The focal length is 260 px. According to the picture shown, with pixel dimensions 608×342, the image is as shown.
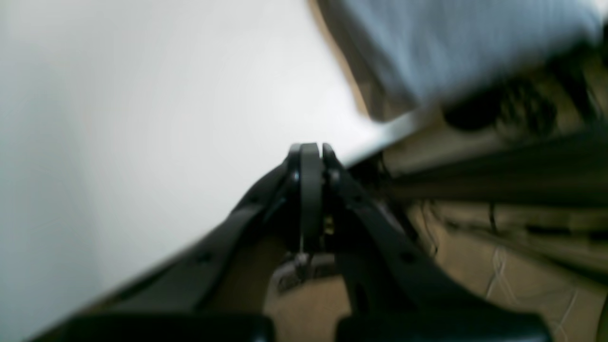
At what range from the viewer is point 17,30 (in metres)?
0.197

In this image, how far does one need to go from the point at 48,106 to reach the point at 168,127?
0.092 metres

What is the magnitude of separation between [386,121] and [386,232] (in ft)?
0.505

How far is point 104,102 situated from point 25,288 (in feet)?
0.471

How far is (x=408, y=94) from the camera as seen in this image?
7.77 inches

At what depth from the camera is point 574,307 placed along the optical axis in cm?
90.9

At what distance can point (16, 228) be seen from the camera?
0.181 metres

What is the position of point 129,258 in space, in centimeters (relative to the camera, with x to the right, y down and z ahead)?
(-12.6, 5.9, 17.9)

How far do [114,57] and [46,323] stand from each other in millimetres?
200

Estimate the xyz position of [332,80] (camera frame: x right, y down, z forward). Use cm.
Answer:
(1.9, -7.5, 20.7)

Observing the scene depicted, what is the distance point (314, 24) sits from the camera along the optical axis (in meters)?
0.210

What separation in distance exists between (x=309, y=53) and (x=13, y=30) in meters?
0.236

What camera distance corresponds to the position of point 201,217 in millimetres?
187

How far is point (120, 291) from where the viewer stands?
18.1 cm

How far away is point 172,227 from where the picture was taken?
18.5 centimetres

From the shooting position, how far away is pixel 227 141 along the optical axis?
0.640 ft

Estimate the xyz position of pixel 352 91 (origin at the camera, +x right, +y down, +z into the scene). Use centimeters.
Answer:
(3.5, -6.6, 20.7)

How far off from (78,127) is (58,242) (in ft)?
0.277
